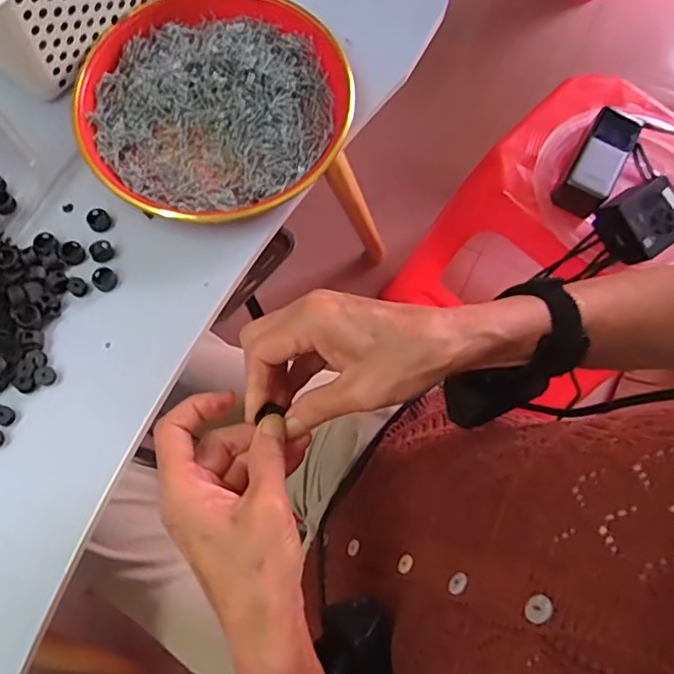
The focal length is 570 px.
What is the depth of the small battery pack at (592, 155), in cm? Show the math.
Endpoints: (626, 114), (568, 212)
True size: about 14.0 cm
Apparent size = sqrt((626 - 568)^2 + (212 - 114)^2) = 114 px
Depth = focal length * true size / apparent size = 570 * 14.0 / 114 = 70.0 cm
